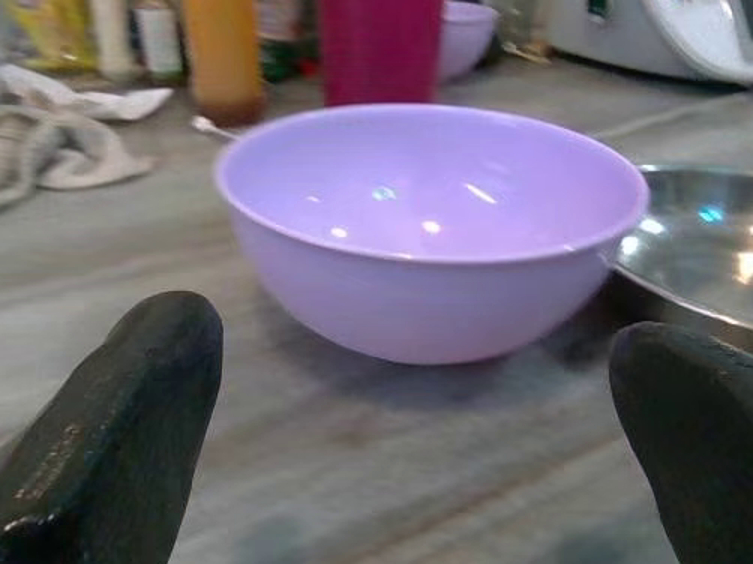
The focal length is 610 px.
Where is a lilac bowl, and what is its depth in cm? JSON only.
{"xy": [423, 233], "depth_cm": 24.9}
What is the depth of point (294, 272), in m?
0.165
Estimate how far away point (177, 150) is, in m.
0.391
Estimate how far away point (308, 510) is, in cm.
15.2
